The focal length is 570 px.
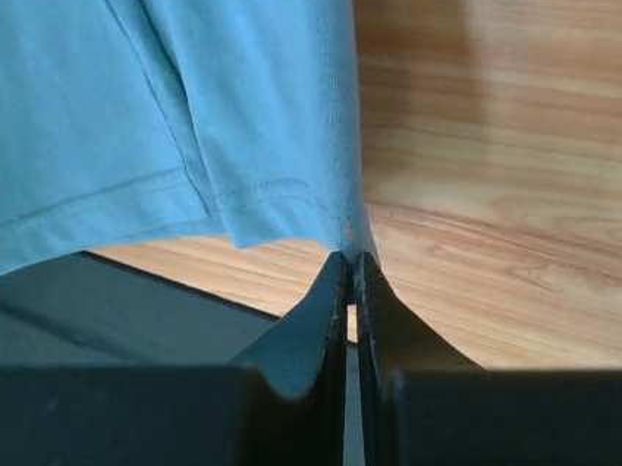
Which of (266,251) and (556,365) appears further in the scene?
(266,251)

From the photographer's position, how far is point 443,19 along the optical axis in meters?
0.159

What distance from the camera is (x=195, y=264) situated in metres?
0.260

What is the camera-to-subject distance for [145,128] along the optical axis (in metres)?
0.231

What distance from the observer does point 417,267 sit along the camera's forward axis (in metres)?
0.204

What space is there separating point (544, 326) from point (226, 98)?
13.6cm

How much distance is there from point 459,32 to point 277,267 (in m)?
0.121

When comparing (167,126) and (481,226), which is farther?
(167,126)

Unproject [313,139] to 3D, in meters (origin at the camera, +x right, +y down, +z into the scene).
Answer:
(0.001, -0.031, 0.187)

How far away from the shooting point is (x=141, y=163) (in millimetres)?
241

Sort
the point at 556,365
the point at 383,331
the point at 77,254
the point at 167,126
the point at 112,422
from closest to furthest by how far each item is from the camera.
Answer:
the point at 112,422 → the point at 383,331 → the point at 556,365 → the point at 167,126 → the point at 77,254

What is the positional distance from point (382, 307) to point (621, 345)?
117 mm

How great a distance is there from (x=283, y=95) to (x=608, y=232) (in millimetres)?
112

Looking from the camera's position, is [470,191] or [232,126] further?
[232,126]

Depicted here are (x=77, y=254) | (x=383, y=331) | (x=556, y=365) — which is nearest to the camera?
(x=383, y=331)

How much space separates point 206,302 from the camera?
266 mm

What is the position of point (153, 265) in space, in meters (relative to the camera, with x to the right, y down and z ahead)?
(-0.073, 0.015, 0.275)

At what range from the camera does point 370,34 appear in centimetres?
17.3

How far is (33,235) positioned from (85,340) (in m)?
0.073

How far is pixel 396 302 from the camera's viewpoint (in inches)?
4.29

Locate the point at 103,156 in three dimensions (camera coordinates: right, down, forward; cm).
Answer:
(-8.9, -3.3, 24.9)

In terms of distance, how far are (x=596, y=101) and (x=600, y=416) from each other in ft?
0.461

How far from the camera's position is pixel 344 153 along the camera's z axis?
172 mm
